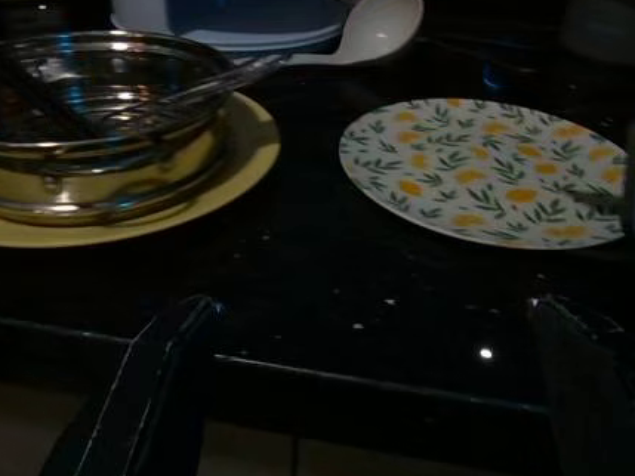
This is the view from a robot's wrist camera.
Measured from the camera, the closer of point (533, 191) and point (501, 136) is point (533, 191).
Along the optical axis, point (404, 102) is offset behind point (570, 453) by 39.5 cm.
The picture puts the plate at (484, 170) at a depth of 38.6 cm.
